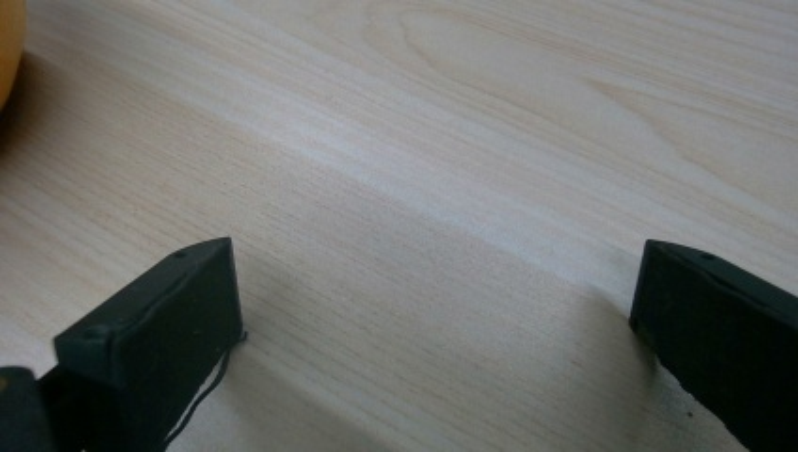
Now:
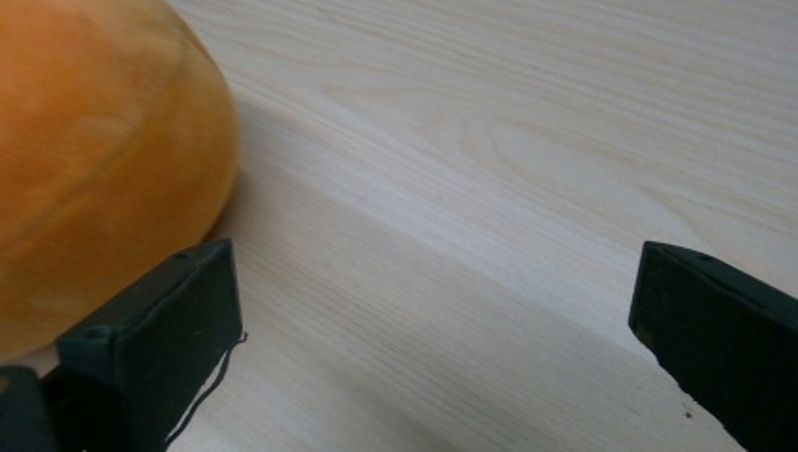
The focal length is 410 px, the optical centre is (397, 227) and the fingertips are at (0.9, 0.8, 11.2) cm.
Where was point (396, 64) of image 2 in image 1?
out of view
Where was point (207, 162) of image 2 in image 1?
out of view
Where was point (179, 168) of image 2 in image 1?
out of view
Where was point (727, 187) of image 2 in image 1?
[695, 80]
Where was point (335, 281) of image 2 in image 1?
[173, 207]
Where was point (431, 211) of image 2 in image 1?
[316, 115]
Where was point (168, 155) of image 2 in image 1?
out of view
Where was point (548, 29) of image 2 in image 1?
out of view
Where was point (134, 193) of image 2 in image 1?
out of view
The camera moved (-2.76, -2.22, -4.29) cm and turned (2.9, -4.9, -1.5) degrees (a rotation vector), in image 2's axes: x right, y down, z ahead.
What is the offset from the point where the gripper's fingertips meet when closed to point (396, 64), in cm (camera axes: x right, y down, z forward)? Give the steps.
Match in image 1: out of view, so can't triangulate
Depth ≈ 21.9 cm
Right of the camera = (x − centre x) × depth / focal length = (396 − 397) × 21.9 / 410 = -0.1 cm
Down from the camera = (y − centre y) × depth / focal length = (64 − 227) × 21.9 / 410 = -8.7 cm
Offset = (right, down, depth) − fingertips = (-0.1, -8.7, 21.9) − (0.9, 0.8, 11.2) = (-1.0, -9.5, 10.7) cm
Would the fingertips close on that exact spot? no
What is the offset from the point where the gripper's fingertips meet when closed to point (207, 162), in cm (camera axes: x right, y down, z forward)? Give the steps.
Match in image 1: out of view, so can't triangulate
Depth ≈ 14.3 cm
Right of the camera = (x − centre x) × depth / focal length = (207 − 397) × 14.3 / 410 = -6.6 cm
Down from the camera = (y − centre y) × depth / focal length = (162 − 227) × 14.3 / 410 = -2.3 cm
Offset = (right, down, depth) − fingertips = (-6.6, -2.3, 14.3) − (0.9, 0.8, 11.2) = (-7.5, -3.1, 3.1) cm
Would the fingertips close on that exact spot? no
